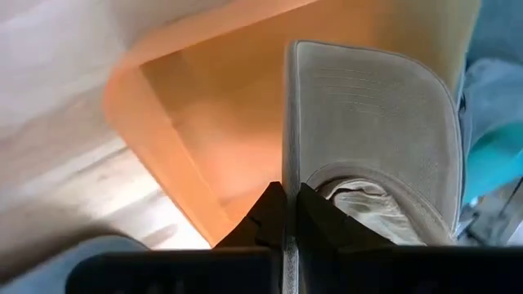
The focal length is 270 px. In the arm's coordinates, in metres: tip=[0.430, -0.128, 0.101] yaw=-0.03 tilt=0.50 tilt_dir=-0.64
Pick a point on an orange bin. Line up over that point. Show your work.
Orange bin: at (204, 106)
Going straight down, the gripper lands at: (220, 91)
Gap right in the picture ≈ -0.013 m
Gap up in the picture ≈ -0.009 m
Picture right, in the arm's axes = (cos(yaw), sin(yaw)) = (cos(-0.03), sin(-0.03)) = (1.000, -0.030)
Picture up, in the arm's axes = (-sin(yaw), cos(yaw)) = (0.030, 1.000)
Move = gap right · picture right + gap up · picture up = -0.013 · (1.000, -0.030) + (-0.009) · (0.030, 1.000) = (-0.013, -0.009) m
Target = tip + move = (0.430, -0.128) + (-0.013, -0.009) = (0.417, -0.137) m
Distance to move = √((-0.013)² + (-0.009)²) = 0.016 m
Lined up before the move (within 0.02 m)? 0.016 < 0.02, so yes
